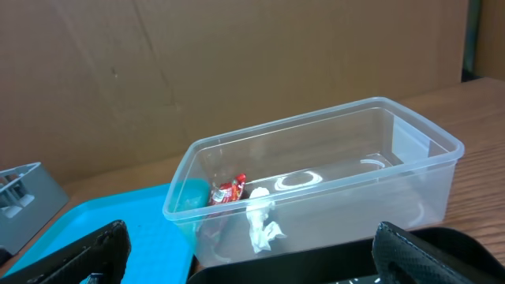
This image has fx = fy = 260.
Looking down the gripper's axis, how far ahead of the tips is the white tissue in cm? Reply in plain English. -> It's 14.6 cm.
What lateral correction lines the TCP up with the white tissue in cm? Reply in plain English. -> I'd say 1.3 cm to the right.
